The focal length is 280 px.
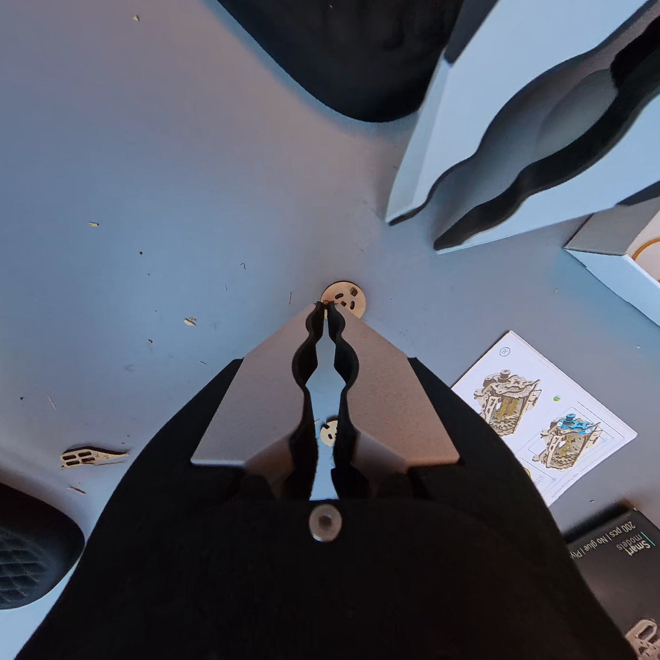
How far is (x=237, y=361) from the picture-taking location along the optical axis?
0.095 metres

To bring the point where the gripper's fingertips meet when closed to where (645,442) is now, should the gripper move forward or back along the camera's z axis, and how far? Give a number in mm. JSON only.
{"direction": "forward", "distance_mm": 52}

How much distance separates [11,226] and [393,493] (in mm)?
211

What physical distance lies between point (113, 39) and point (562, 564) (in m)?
0.218

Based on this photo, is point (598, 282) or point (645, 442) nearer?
point (598, 282)

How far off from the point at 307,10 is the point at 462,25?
67 mm

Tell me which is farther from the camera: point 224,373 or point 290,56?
point 290,56

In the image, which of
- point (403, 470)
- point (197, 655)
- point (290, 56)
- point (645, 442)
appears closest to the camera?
point (197, 655)

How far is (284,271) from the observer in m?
0.153

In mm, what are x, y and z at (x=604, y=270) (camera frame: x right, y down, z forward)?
(143, -31, 145)

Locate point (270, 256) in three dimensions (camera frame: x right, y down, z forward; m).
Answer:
(-0.032, -0.040, 0.150)

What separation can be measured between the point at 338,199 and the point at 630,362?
214 mm

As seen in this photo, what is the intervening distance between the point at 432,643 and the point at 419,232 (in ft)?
0.488

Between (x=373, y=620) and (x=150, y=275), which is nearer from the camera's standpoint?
(x=373, y=620)

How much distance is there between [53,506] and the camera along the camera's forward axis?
0.213 m

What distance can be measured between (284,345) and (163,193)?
0.342 feet

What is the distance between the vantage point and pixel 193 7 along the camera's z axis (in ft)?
0.369

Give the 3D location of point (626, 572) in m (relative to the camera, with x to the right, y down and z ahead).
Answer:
(0.219, 0.179, 0.204)

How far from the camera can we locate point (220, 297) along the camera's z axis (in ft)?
0.516

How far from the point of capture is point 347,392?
8.3 centimetres

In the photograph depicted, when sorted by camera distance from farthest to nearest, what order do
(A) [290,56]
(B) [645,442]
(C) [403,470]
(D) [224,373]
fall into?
(B) [645,442] > (A) [290,56] > (D) [224,373] > (C) [403,470]

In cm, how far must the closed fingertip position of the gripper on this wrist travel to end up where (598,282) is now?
15.8

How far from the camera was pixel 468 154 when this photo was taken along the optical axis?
9.1 centimetres

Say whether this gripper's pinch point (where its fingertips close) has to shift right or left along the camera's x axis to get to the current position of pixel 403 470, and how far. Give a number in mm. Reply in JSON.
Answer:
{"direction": "right", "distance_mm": 18}

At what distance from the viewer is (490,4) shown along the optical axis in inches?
2.48

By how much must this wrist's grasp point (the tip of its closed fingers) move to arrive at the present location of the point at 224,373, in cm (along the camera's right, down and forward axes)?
(-3.3, 2.7, -6.3)

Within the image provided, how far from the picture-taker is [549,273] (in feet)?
0.517
